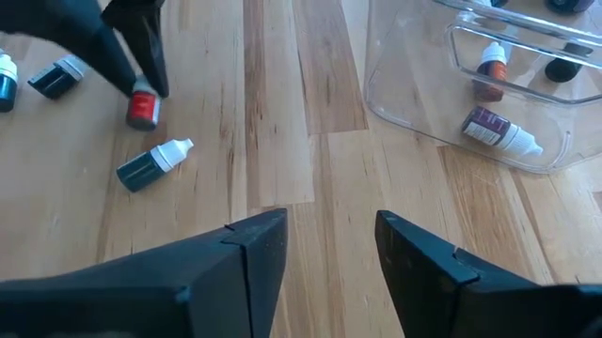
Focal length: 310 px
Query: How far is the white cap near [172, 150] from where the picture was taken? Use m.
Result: approximately 0.198 m
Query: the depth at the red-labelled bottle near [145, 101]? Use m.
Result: approximately 0.207 m
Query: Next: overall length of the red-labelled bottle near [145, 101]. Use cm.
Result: approximately 3.3 cm
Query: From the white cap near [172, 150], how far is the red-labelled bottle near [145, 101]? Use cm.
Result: approximately 4.2 cm
